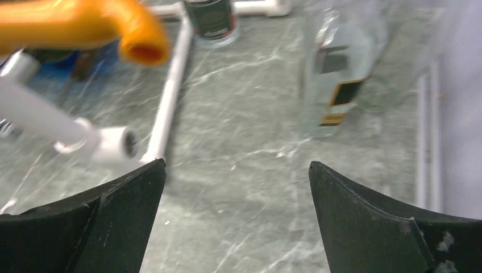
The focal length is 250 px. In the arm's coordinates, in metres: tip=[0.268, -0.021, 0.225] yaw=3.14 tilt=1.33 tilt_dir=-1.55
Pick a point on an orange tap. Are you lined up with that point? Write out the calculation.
Orange tap: at (42, 24)
Where the gripper would land, going straight down: (258, 217)
Offset right in the picture ≈ -0.076 m
Offset up in the picture ≈ 0.043 m
Picture right, in the arm's axes = (cos(yaw), sin(yaw)) = (cos(3.14), sin(3.14)) = (-1.000, 0.002)
Picture up, in the arm's axes = (-sin(yaw), cos(yaw)) = (-0.002, -1.000)
Move = offset right × picture right + offset up × picture up = -0.076 × (-1.000, 0.002) + 0.043 × (-0.002, -1.000) = (0.076, -0.043) m
Goal = tip + move = (0.268, -0.021) + (0.076, -0.043) = (0.344, -0.064) m
Length of the move = √(0.076² + (-0.043)²) = 0.087 m
Lined up (within 0.02 m)? 0.087 ≥ 0.02, so no
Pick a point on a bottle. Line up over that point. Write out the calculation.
Bottle: at (211, 15)
Where the gripper would land, going straight down: (258, 217)
Offset right in the picture ≈ -0.068 m
Offset up in the picture ≈ 0.319 m
Picture right, in the arm's axes = (cos(yaw), sin(yaw)) = (cos(3.14), sin(3.14)) = (-1.000, 0.002)
Picture up, in the arm's axes = (-sin(yaw), cos(yaw)) = (-0.002, -1.000)
Move = offset right × picture right + offset up × picture up = -0.068 × (-1.000, 0.002) + 0.319 × (-0.002, -1.000) = (0.067, -0.319) m
Goal = tip + move = (0.268, -0.021) + (0.067, -0.319) = (0.335, -0.340) m
Length of the move = √(0.067² + (-0.319)²) = 0.326 m
Lined up to begin with (within 0.02 m)? 0.326 ≥ 0.02, so no
